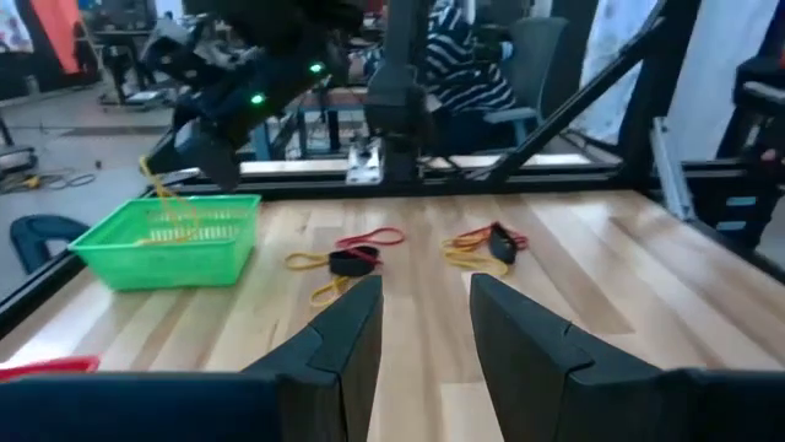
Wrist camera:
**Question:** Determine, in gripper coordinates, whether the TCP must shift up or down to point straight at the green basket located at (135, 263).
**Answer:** down

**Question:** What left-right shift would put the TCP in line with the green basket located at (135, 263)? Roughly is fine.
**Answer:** 26 cm left

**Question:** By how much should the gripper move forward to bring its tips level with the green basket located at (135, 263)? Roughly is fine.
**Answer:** about 24 cm

